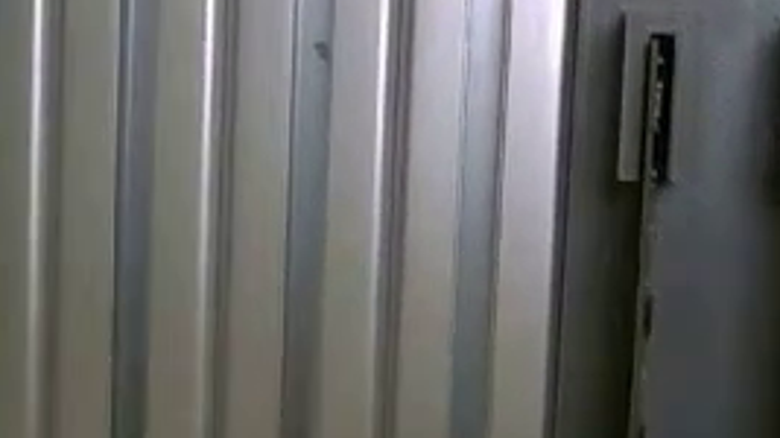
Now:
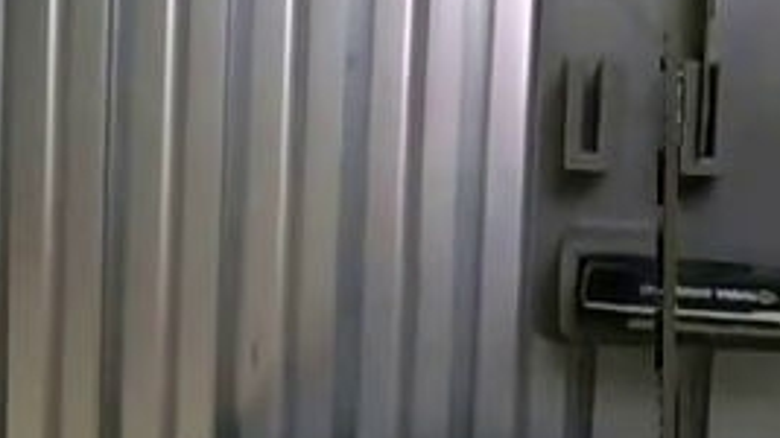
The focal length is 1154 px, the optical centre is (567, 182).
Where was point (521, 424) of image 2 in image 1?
out of view
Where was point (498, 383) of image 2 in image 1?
out of view
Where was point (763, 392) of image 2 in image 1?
out of view
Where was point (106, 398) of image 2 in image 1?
out of view
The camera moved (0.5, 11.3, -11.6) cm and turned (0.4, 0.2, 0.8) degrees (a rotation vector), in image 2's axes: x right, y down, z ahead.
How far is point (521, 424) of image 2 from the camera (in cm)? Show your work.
In image 1: out of view, so can't triangulate
Depth ≈ 38.9 cm
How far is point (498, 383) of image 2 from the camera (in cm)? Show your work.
In image 1: out of view, so can't triangulate
Depth ≈ 38.8 cm
